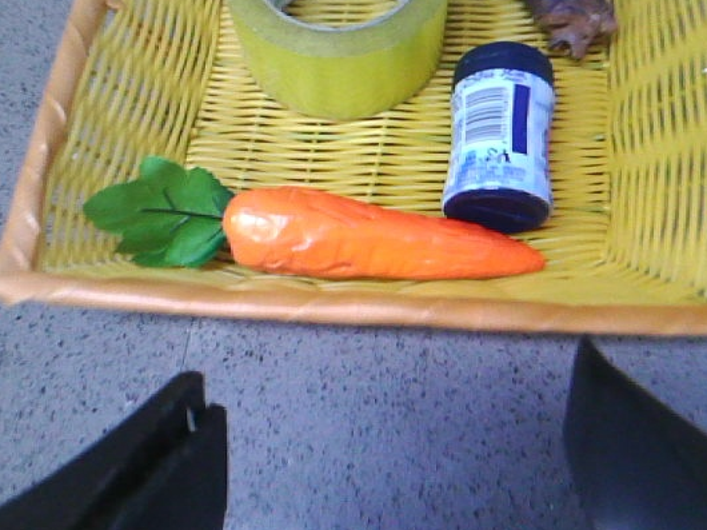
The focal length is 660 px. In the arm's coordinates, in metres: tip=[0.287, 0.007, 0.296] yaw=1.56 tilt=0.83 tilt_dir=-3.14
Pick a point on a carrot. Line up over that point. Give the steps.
Carrot: pixel (283, 230)
Spot straight below the gripper: (403, 505)
Error right in the image ≈ -0.047 m
Error up in the image ≈ 0.101 m
Image right, in the arm's axes = (cos(yaw), sin(yaw)) = (cos(1.56), sin(1.56)) = (0.011, 1.000)
Image up, in the arm's axes = (-sin(yaw), cos(yaw)) = (-1.000, 0.011)
Move = error right · image right + error up · image up = -0.047 · (0.011, 1.000) + 0.101 · (-1.000, 0.011) = (-0.102, -0.046) m
Goal = tip + move = (0.287, 0.007) + (-0.102, -0.046) = (0.185, -0.039) m
Distance to move = √((-0.102)² + (-0.046)²) = 0.112 m
Lined up already (within 0.02 m)? 0.112 ≥ 0.02, so no
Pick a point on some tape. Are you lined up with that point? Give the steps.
Tape: pixel (354, 70)
Spot straight below the gripper: (403, 505)
Error right in the image ≈ -0.018 m
Error up in the image ≈ 0.181 m
Image right, in the arm's axes = (cos(yaw), sin(yaw)) = (cos(1.56), sin(1.56)) = (0.011, 1.000)
Image up, in the arm's axes = (-sin(yaw), cos(yaw)) = (-1.000, 0.011)
Move = error right · image right + error up · image up = -0.018 · (0.011, 1.000) + 0.181 · (-1.000, 0.011) = (-0.181, -0.016) m
Goal = tip + move = (0.287, 0.007) + (-0.181, -0.016) = (0.106, -0.009) m
Distance to move = √((-0.181)² + (-0.016)²) = 0.182 m
Lined up (within 0.02 m)? 0.182 ≥ 0.02, so no
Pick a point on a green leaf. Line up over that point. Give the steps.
Green leaf: pixel (164, 212)
Spot straight below the gripper: (403, 505)
Error right in the image ≈ -0.096 m
Error up in the image ≈ 0.110 m
Image right, in the arm's axes = (cos(yaw), sin(yaw)) = (cos(1.56), sin(1.56)) = (0.011, 1.000)
Image up, in the arm's axes = (-sin(yaw), cos(yaw)) = (-1.000, 0.011)
Move = error right · image right + error up · image up = -0.096 · (0.011, 1.000) + 0.110 · (-1.000, 0.011) = (-0.111, -0.095) m
Goal = tip + move = (0.287, 0.007) + (-0.111, -0.095) = (0.176, -0.088) m
Distance to move = √((-0.111)² + (-0.095)²) = 0.146 m
Lined up already (within 0.02 m)? 0.146 ≥ 0.02, so no
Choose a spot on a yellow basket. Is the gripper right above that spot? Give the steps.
Yellow basket: pixel (656, 176)
Spot straight below the gripper: (403, 505)
Error right in the image ≈ 0.118 m
Error up in the image ≈ 0.131 m
Image right, in the arm's axes = (cos(yaw), sin(yaw)) = (cos(1.56), sin(1.56)) = (0.011, 1.000)
Image up, in the arm's axes = (-sin(yaw), cos(yaw)) = (-1.000, 0.011)
Move = error right · image right + error up · image up = 0.118 · (0.011, 1.000) + 0.131 · (-1.000, 0.011) = (-0.130, 0.119) m
Goal = tip + move = (0.287, 0.007) + (-0.130, 0.119) = (0.157, 0.126) m
Distance to move = √((-0.130)² + 0.119²) = 0.176 m
Lined up (within 0.02 m)? 0.176 ≥ 0.02, so no
